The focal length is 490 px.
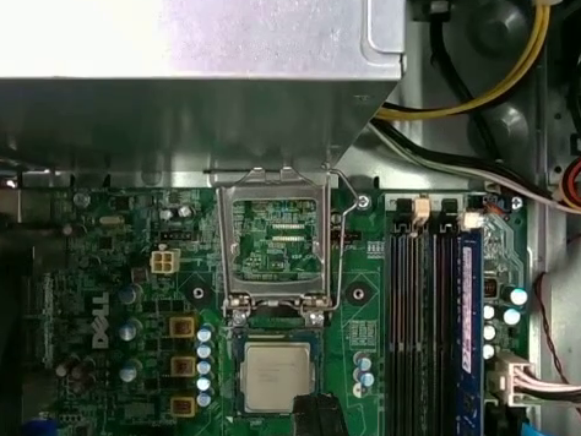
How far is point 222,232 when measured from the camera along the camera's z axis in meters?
0.23

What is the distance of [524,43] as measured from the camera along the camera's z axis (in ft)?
0.79

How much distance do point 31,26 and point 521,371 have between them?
0.693 ft

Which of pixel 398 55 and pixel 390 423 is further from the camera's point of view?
pixel 390 423

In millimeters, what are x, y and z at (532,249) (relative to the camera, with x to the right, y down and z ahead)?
(120, 15, 238)

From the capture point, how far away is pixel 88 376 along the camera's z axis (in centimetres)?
22.6

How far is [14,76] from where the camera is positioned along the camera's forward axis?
0.09 metres

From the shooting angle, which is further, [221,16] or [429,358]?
[429,358]

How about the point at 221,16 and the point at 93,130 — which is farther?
the point at 93,130

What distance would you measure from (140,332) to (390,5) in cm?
18.9

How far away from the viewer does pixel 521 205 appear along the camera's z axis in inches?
8.99

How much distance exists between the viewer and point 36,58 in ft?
0.29

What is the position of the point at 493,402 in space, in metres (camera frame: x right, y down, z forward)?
(0.092, 0.084, 0.218)

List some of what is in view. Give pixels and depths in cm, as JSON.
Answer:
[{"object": "green motherboard", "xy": [107, 279], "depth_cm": 22.8}, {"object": "cpu", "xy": [278, 372], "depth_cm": 22.2}, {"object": "grey power-supply box", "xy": [141, 32], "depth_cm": 8.8}]

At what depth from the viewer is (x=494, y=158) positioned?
23.7 cm

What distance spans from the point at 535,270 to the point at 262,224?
5.37 inches

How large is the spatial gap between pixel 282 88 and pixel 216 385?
17.0cm

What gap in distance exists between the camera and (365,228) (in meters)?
0.23
